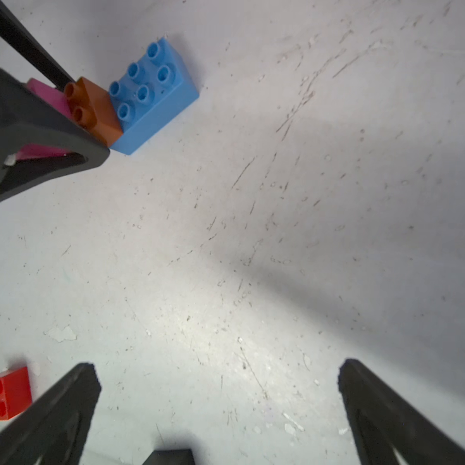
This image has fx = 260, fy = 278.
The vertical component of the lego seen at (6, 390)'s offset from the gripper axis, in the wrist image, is 12cm down.
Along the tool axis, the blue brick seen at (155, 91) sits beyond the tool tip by 11cm.
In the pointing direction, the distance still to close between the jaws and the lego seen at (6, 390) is 7cm.
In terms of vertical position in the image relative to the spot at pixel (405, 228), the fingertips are further down.
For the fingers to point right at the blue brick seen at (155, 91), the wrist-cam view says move up.
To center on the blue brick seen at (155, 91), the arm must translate left.
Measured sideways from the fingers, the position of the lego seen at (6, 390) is 17cm left.
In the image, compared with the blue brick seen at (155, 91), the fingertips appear lower.
